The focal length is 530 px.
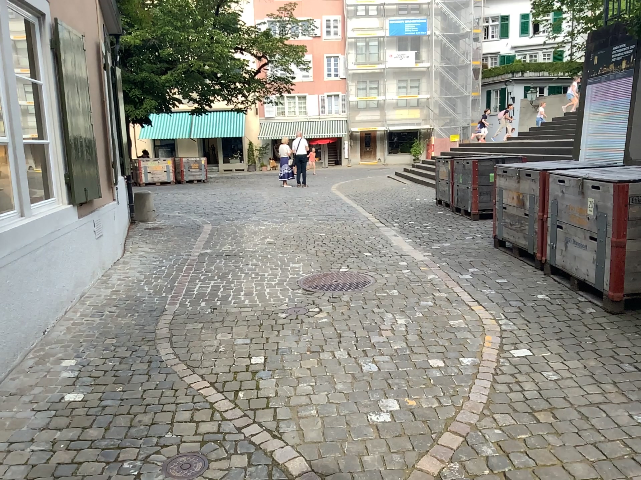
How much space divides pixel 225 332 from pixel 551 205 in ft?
9.94

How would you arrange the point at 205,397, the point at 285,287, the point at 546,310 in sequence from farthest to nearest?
1. the point at 285,287
2. the point at 546,310
3. the point at 205,397

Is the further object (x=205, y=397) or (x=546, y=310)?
(x=546, y=310)

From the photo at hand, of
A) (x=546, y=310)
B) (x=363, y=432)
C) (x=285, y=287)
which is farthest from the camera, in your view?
(x=285, y=287)

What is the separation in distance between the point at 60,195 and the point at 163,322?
1.41 meters

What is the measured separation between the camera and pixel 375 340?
357 cm

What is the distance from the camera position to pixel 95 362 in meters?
3.27

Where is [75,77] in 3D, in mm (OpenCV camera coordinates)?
(-2084, -1415, 4617)

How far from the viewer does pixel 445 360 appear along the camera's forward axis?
3234 mm

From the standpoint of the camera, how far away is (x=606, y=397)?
269 centimetres

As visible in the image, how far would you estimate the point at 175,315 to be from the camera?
416cm

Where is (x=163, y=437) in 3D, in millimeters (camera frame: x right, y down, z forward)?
(-712, 923, 2484)

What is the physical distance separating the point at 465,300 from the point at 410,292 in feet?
1.56

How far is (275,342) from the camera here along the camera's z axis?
11.8 ft

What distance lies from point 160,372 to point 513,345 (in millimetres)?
2203

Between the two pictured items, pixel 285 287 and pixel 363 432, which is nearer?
pixel 363 432

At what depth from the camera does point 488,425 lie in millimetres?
2494

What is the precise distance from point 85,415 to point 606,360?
2.89 metres

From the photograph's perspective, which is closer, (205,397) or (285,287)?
(205,397)

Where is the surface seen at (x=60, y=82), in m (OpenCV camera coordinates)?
(-2.07, -1.28, 4.31)

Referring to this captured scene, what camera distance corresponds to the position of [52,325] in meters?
3.80

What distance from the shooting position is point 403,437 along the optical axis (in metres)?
2.43

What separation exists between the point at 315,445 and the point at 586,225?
9.32 ft
